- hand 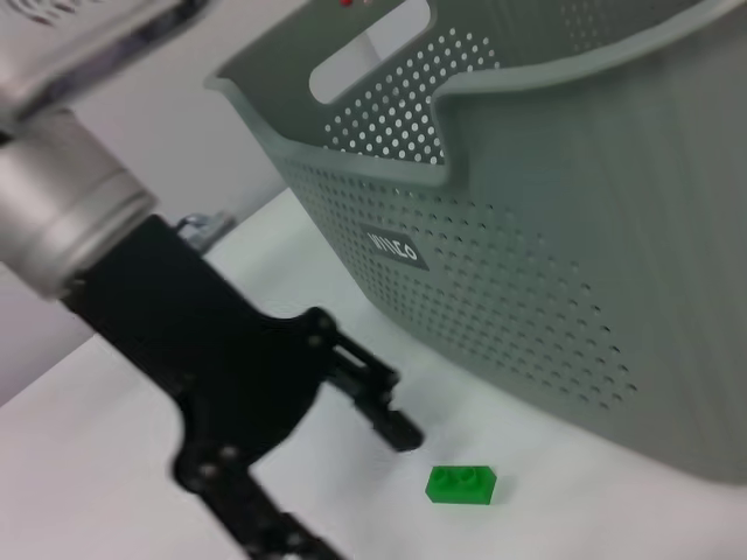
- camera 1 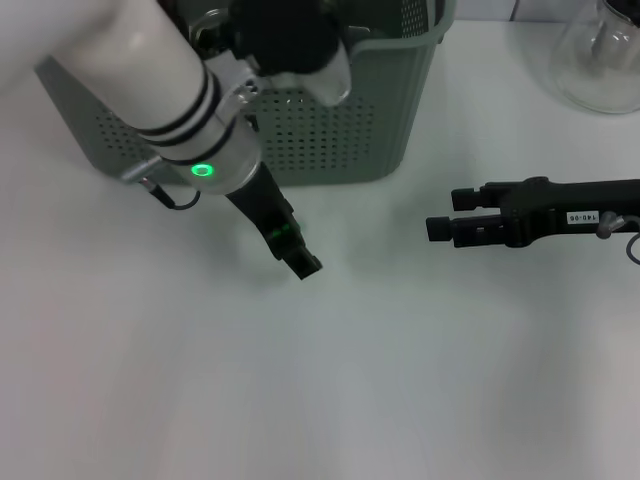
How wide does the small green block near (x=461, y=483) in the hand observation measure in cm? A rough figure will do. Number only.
2

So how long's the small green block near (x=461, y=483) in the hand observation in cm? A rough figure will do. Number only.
3

